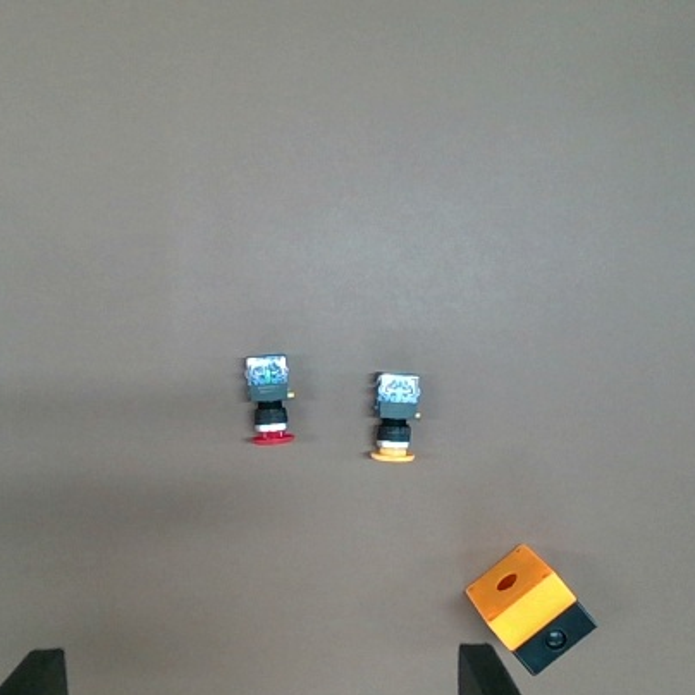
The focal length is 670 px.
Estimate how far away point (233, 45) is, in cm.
54.9
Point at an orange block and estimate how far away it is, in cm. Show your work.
Position in the image: (518, 594)
Edges: (487, 621), (552, 570)
Size in pixels = sqrt((552 - 487)**2 + (621 - 570)**2) = 83 px
True size ~ 6.9 cm
Depth = focal length * true size / size in pixels = 670 * 6.9 / 83 = 55.7 cm
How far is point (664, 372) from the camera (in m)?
0.601
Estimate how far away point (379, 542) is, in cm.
61.8
